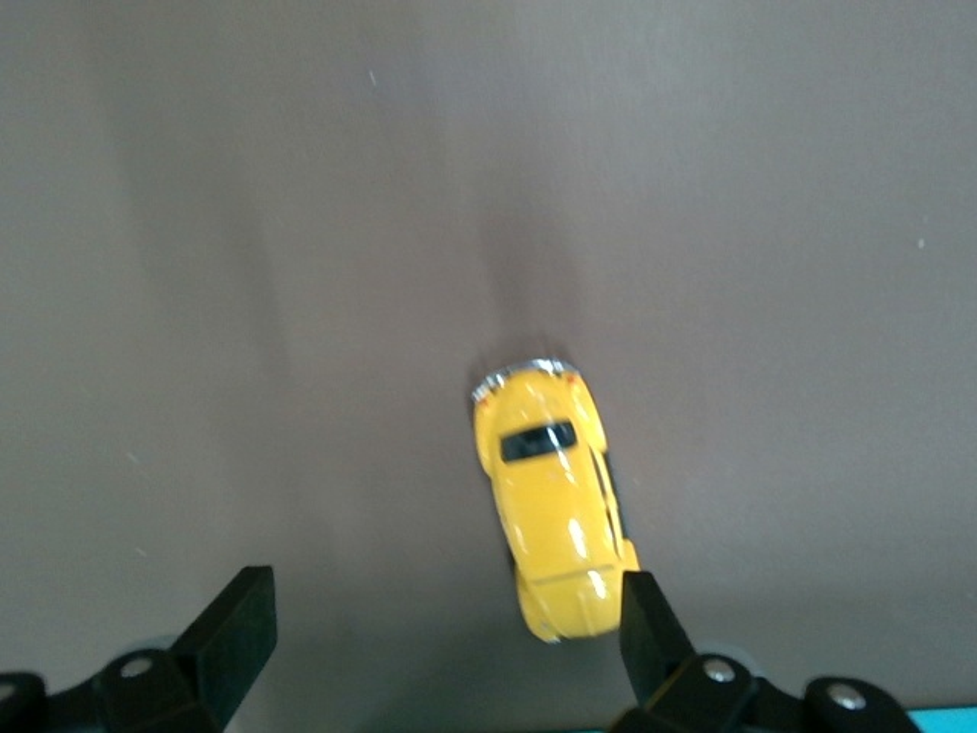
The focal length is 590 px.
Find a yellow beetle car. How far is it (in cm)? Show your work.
Position in the image: (541, 443)
Opposite edges: (518, 363), (593, 634)
Size in pixels = sqrt((593 - 518)^2 + (634 - 363)^2) = 281 px
True size: about 10.4 cm
Distance = focal length * true size / size in pixels = 590 * 10.4 / 281 = 21.8 cm
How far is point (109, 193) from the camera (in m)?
0.225
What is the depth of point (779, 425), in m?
0.223
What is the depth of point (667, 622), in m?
0.121
